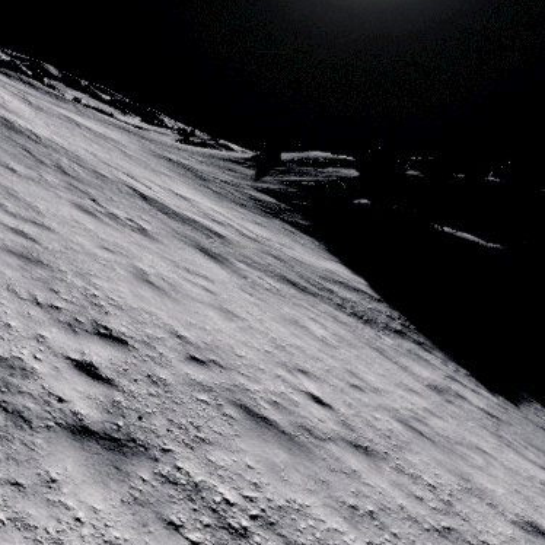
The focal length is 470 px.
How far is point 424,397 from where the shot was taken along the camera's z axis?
1176 cm

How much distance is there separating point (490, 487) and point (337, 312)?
898 cm

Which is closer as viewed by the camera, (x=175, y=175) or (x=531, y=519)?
(x=531, y=519)

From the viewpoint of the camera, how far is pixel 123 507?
338 cm

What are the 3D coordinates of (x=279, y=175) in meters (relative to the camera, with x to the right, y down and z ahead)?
(0.31, -10.10, 52.78)

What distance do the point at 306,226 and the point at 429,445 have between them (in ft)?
86.1

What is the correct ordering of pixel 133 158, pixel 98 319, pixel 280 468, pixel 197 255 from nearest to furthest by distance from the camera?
pixel 280 468
pixel 98 319
pixel 197 255
pixel 133 158

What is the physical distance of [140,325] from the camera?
6.85 m

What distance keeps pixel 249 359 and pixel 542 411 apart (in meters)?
13.7

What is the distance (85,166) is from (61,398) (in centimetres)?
1632

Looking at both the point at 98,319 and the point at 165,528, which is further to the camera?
the point at 98,319

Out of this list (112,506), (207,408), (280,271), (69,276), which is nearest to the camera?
(112,506)

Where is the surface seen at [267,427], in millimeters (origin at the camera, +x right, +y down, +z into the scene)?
(-81, 2049, 5953)

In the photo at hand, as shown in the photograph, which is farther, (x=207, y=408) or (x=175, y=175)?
(x=175, y=175)

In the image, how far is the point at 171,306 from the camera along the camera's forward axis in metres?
8.34

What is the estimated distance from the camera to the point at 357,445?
696 cm

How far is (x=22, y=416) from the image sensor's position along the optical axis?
3.71 metres

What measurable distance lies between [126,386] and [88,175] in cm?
1394

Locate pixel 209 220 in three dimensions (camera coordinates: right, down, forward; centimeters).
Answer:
(-310, -233, 2225)

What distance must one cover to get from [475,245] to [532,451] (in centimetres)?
2363

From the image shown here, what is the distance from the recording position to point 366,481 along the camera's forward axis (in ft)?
19.8

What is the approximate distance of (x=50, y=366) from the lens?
15.2 feet

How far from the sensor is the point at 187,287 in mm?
10008
